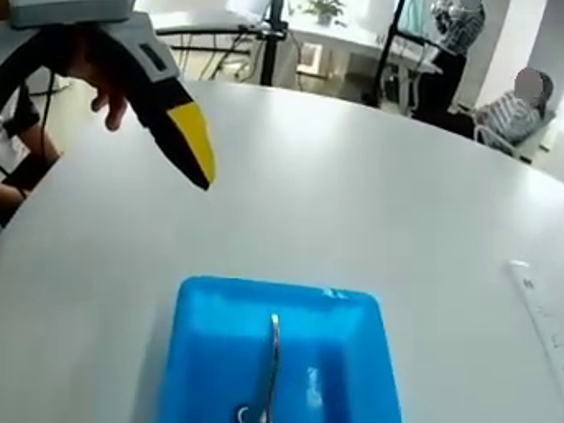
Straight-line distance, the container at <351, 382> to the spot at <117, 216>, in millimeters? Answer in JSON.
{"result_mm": 253}

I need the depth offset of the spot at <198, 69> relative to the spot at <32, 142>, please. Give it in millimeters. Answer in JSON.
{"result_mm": 2388}

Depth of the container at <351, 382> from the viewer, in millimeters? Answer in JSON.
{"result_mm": 203}

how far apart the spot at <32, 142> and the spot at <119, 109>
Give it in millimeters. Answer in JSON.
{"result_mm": 737}

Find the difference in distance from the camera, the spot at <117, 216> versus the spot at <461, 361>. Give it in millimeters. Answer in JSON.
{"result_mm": 62}

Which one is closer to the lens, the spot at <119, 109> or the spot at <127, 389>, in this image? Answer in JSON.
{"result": "spot at <127, 389>"}

